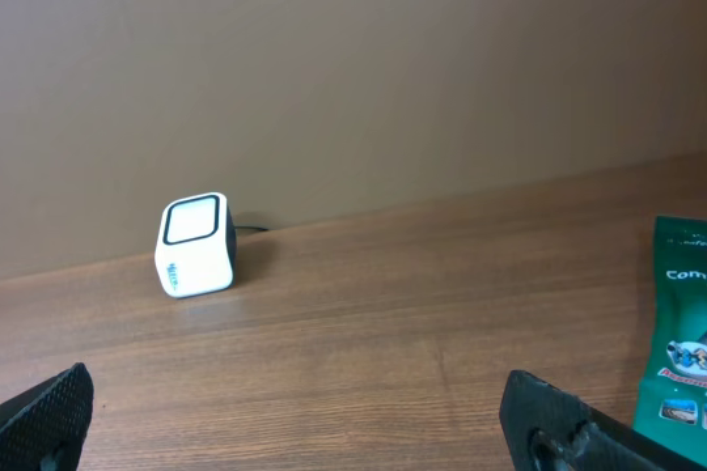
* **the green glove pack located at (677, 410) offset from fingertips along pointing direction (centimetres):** 11.0
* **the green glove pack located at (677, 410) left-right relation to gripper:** right
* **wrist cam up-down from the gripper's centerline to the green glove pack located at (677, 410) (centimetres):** 12.4 down
